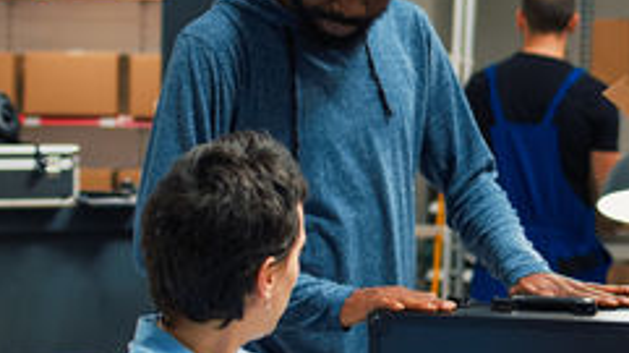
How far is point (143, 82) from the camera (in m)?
7.395
